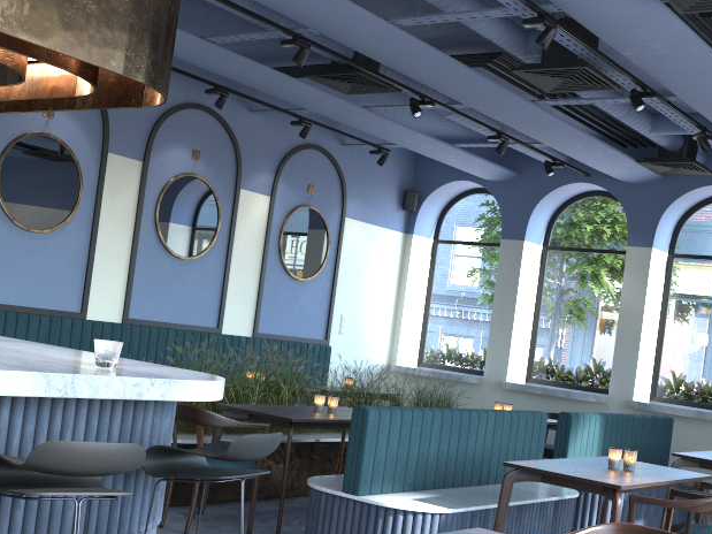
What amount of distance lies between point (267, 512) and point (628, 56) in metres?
4.01

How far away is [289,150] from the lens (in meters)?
11.3

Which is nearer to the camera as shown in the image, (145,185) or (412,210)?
(145,185)

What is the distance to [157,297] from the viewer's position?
9.95 meters

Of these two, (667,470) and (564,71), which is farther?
(564,71)

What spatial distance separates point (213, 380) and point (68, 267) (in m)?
5.55

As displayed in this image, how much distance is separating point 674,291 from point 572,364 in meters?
1.49

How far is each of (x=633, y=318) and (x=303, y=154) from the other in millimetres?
4084

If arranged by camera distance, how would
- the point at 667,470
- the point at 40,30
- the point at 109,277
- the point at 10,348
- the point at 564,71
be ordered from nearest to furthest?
the point at 40,30 → the point at 10,348 → the point at 667,470 → the point at 564,71 → the point at 109,277

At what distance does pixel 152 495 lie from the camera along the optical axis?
4.06 meters

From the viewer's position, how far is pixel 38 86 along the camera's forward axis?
15.1ft

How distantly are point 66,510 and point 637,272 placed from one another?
8.61 metres

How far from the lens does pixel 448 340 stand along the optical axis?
1315cm

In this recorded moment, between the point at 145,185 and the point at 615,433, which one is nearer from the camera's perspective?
the point at 615,433

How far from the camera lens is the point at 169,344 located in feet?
32.8

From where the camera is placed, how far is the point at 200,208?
1032 centimetres

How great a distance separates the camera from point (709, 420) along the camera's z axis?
10489 mm

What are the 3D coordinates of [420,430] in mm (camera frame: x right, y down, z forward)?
(385, 981, 6054)

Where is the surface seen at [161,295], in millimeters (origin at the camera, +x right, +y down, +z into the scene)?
(-1893, 278, 9999)

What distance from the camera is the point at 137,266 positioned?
9744 millimetres

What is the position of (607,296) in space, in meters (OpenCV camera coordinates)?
(2.96, 0.34, 11.89)

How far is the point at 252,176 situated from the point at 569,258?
401cm

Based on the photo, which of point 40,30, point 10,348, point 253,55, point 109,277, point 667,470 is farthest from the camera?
point 253,55
